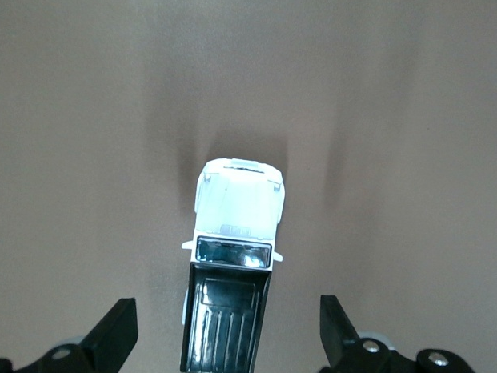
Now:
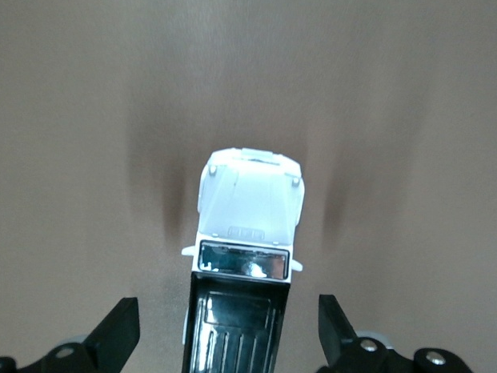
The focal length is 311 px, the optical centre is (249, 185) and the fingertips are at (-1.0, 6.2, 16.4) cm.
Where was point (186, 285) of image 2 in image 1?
[185, 274]
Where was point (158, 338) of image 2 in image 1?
[159, 321]
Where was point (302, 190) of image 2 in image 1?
[282, 193]
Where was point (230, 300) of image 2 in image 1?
[222, 285]
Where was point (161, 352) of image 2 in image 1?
[162, 333]
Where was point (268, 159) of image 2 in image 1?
[254, 168]
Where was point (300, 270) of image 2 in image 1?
[281, 260]
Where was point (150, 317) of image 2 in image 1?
[153, 302]
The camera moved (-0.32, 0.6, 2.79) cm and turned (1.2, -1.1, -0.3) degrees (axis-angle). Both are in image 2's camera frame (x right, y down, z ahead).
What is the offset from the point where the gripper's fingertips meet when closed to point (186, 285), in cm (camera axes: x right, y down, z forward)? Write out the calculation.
Same point in image 1: (185, 274)
Lens distortion: small
Corrected for the turn = (185, 274) rotated by (-1.2, 1.1, 0.3) degrees = (190, 280)
Parallax in y = 280 − 285 = -5 px, too small to triangulate
Depth ≈ 18.6 cm
Right of the camera = (x − centre x) × depth ÷ focal length = (186 − 249) × 18.6 ÷ 311 = -3.8 cm
Down from the camera = (y − centre y) × depth ÷ focal length = (285 − 185) × 18.6 ÷ 311 = 6.0 cm
Offset = (right, down, depth) − fingertips = (-3.8, 6.0, 18.6) − (-1.0, 6.2, 16.4) = (-2.8, -0.2, 2.2) cm
Between the fingers? no
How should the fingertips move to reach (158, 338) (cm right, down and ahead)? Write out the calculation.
Same point in image 1: (159, 321)
Lens distortion: small, but there's too little parallax to triangulate reliably
Depth ≈ 19.4 cm
Right of the camera = (x − centre x) × depth ÷ focal length = (158 − 249) × 19.4 ÷ 311 = -5.7 cm
Down from the camera = (y − centre y) × depth ÷ focal length = (338 − 185) × 19.4 ÷ 311 = 9.5 cm
Offset = (right, down, depth) − fingertips = (-5.7, 9.5, 19.4) − (-1.0, 6.2, 16.4) = (-4.7, 3.3, 3.0) cm
Between the fingers? no
